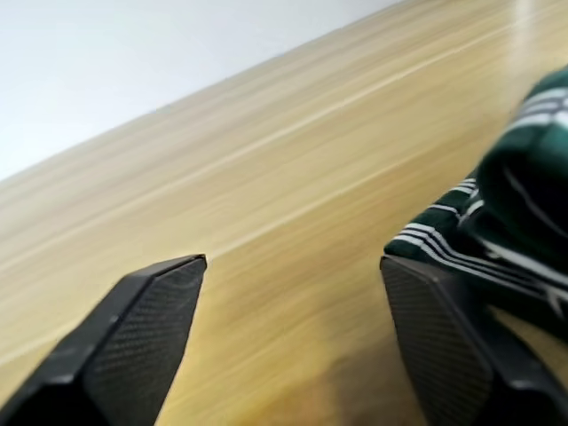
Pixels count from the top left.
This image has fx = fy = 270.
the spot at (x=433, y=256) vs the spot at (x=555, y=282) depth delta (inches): 1
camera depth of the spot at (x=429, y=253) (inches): 4
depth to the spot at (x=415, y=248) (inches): 4
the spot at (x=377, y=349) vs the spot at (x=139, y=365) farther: spot at (x=377, y=349)
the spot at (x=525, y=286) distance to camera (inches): 3
